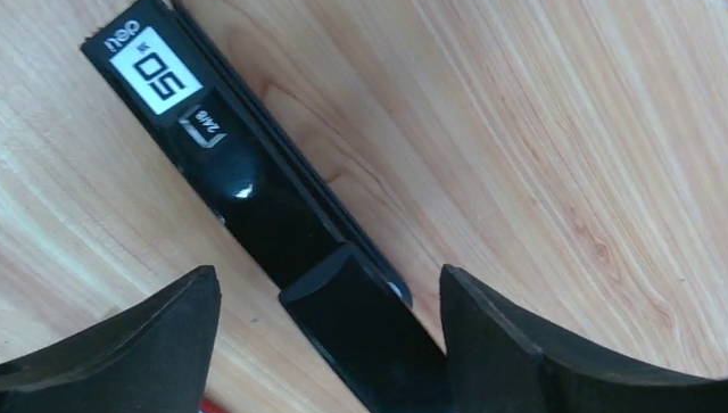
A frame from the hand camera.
What depth does the camera see pixel 91,254 at?
A) 16.3 centimetres B) 31.9 centimetres

A

Checking: how far is pixel 671,140 from my camera right now?
A) 22.4 centimetres B) 39.7 centimetres

A

I need to know which of pixel 133,180 and pixel 718,215 is farther from the camera.
A) pixel 133,180 B) pixel 718,215

B

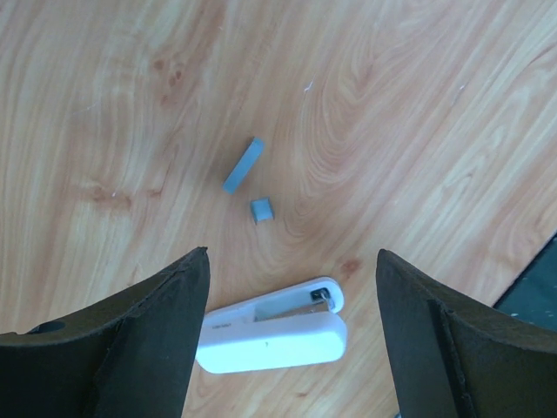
What depth does the camera see pixel 144,37 at?
A) 35.2 centimetres B) 21.0 centimetres

B

Checking: how far is pixel 166,354 from my camera right now?
A) 9.9 centimetres B) 15.3 centimetres

A

I need to know which of pixel 406,232 and pixel 242,401 is farther from the camera.
A) pixel 406,232 B) pixel 242,401

B

